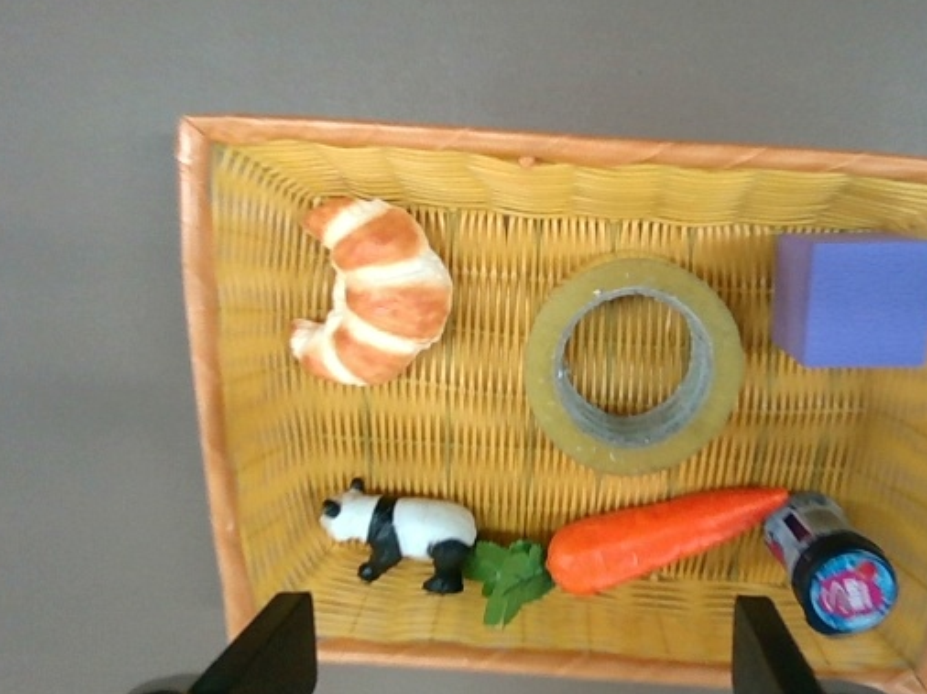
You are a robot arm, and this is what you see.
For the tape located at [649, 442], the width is 11.0 centimetres.
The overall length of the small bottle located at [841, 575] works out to 8.5 centimetres.
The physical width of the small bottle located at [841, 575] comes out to 4.2 centimetres.
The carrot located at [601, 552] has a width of 3.3 centimetres.
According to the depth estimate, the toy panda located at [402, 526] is 40.0 centimetres from the camera.
